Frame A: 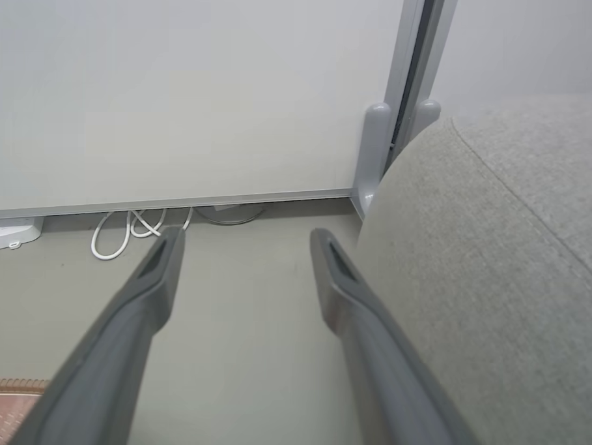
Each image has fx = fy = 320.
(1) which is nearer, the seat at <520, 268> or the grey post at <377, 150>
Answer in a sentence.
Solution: The seat sits closer.
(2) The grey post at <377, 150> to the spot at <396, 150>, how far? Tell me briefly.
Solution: Close to 1.6 inches.
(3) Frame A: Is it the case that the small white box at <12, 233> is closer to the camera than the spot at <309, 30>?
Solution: no
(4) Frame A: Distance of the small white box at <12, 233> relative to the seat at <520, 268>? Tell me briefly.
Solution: About 31.0 inches apart.
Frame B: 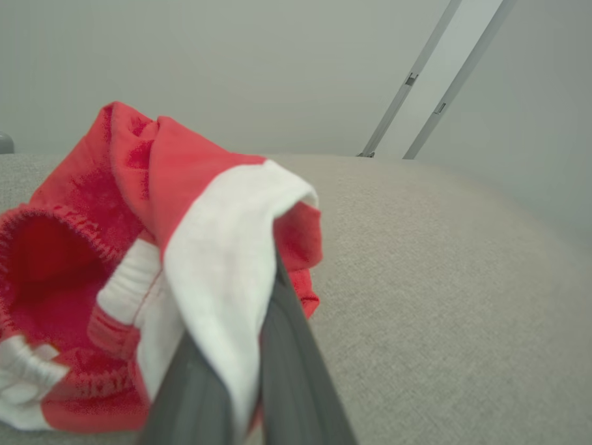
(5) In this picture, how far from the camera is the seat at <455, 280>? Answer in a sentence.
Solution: I'd estimate 12.6 inches.
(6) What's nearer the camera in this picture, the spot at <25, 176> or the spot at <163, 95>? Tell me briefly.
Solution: the spot at <25, 176>
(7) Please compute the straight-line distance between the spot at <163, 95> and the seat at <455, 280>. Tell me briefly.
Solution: ~21.0 inches
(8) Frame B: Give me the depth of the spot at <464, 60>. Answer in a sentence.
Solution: The spot at <464, 60> sits about 40.7 inches away.
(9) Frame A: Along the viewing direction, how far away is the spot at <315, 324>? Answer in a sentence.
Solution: The camera is 19.5 inches from the spot at <315, 324>.
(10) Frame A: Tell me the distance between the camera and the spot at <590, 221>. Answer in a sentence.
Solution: The spot at <590, 221> sits about 6.2 inches away.
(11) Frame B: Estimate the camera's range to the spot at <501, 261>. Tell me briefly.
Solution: 16.1 inches.
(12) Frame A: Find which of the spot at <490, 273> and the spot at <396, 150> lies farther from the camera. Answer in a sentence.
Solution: The spot at <396, 150> is farther.
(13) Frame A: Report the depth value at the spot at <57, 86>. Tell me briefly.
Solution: Roughly 16.4 inches.
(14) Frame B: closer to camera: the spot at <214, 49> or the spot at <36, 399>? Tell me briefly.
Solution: Should be the spot at <36, 399>.
